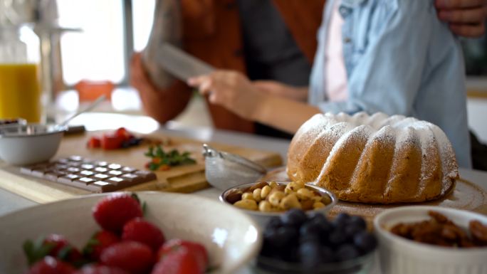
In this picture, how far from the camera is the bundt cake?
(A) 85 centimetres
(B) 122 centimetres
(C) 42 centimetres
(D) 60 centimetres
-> A
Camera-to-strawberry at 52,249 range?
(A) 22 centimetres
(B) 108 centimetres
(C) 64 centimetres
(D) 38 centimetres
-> C
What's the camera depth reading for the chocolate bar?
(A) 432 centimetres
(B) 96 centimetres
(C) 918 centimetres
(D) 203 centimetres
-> B
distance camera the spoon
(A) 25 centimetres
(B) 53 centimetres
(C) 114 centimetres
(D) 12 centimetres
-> C
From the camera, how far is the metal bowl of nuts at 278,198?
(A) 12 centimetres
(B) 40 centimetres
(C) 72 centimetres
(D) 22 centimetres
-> C
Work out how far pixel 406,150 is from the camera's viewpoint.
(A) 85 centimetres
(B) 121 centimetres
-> A
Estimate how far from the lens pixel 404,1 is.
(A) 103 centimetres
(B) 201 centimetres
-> A
